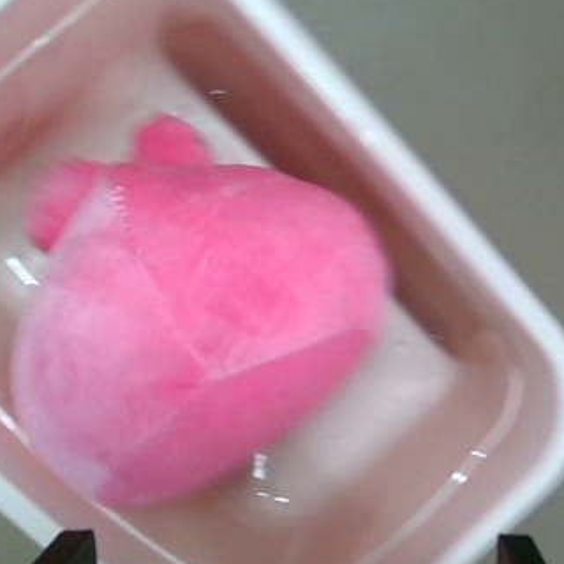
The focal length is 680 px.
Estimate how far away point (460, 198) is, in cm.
44.9
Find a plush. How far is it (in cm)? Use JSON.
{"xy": [207, 302], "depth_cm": 25.7}
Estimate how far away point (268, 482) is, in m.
0.456
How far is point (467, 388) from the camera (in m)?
0.426
